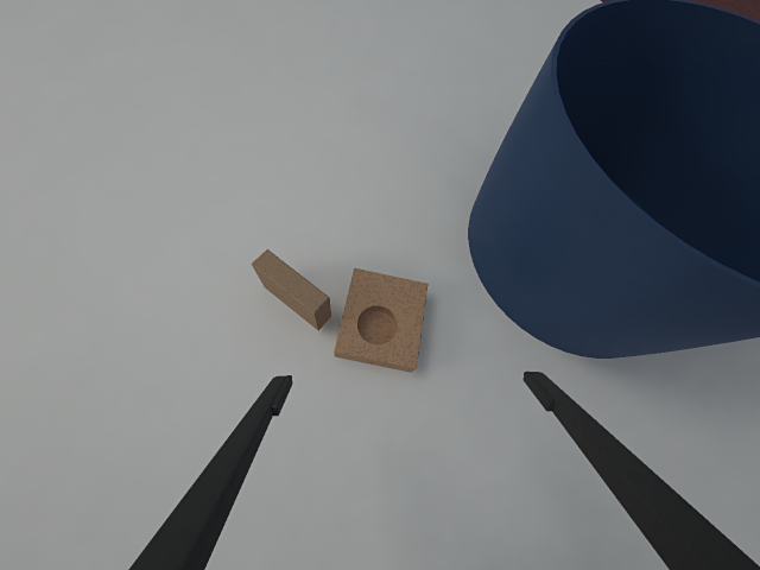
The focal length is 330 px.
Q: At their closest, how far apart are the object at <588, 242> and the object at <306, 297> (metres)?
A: About 0.126 m
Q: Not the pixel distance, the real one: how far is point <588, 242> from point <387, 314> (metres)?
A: About 0.138 m
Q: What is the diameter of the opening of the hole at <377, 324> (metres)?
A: About 0.029 m
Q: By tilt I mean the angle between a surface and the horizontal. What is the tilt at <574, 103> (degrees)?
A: About 87°
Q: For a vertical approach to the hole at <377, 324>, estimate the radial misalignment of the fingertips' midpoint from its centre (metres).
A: About 0.049 m
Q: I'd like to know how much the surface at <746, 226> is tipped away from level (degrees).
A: About 86°
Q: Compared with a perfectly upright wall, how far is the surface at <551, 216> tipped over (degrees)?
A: About 1°
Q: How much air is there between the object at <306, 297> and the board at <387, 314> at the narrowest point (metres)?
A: About 0.009 m
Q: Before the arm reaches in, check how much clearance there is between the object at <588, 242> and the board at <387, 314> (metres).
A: About 0.051 m
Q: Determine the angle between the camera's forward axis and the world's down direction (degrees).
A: About 24°
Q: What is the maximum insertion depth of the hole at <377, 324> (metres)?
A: About 0.011 m
